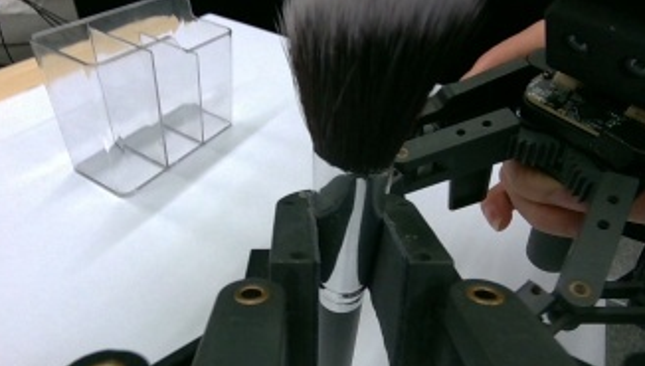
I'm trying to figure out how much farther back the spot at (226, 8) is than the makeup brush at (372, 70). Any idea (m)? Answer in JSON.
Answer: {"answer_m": 1.08}
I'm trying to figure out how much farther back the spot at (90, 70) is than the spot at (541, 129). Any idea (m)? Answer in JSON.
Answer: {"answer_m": 0.09}
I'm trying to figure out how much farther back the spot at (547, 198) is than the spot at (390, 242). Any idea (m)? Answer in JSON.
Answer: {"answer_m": 0.09}
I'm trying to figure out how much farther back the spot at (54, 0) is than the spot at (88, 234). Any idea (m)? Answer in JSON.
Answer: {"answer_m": 1.30}
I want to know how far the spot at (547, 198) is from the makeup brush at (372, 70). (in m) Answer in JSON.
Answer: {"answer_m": 0.14}
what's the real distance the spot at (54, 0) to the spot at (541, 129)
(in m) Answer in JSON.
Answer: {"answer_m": 1.90}
